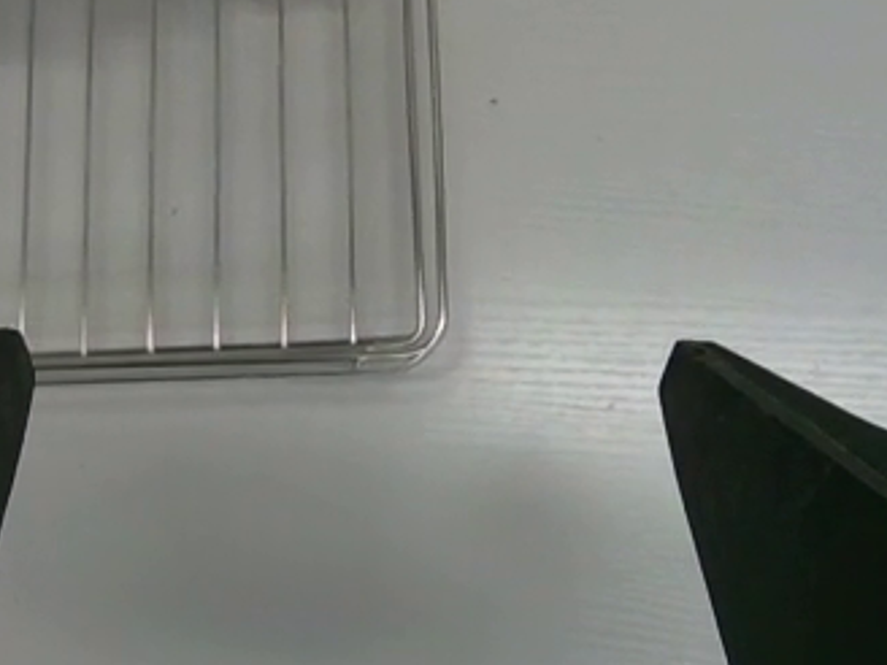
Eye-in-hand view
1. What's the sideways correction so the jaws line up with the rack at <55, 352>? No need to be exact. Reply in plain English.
The lateral shift required before the jaws line up with the rack at <55, 352> is 5 inches to the left.
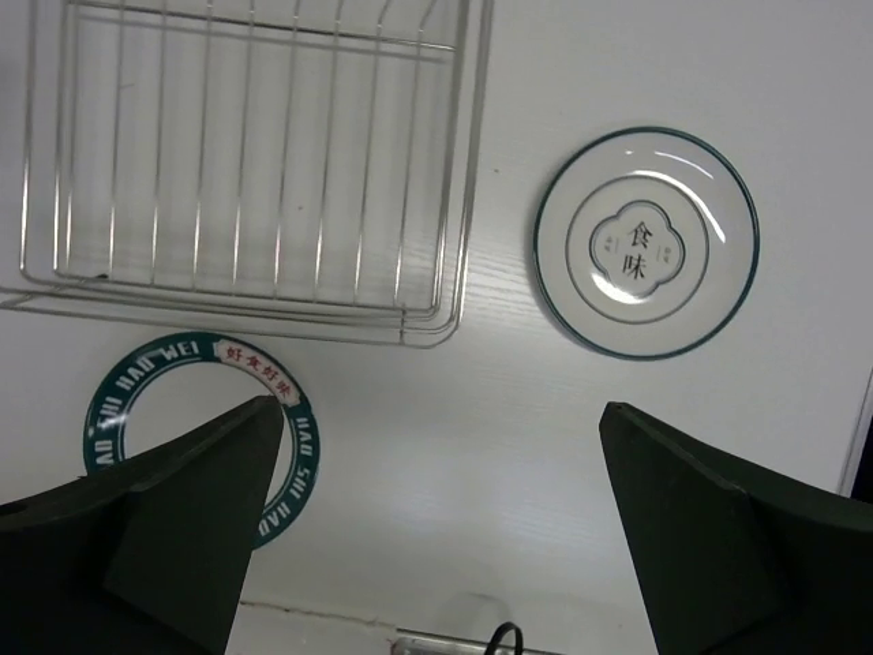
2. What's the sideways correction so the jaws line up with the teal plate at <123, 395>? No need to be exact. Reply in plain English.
The lateral shift required before the jaws line up with the teal plate at <123, 395> is 10 inches to the left.
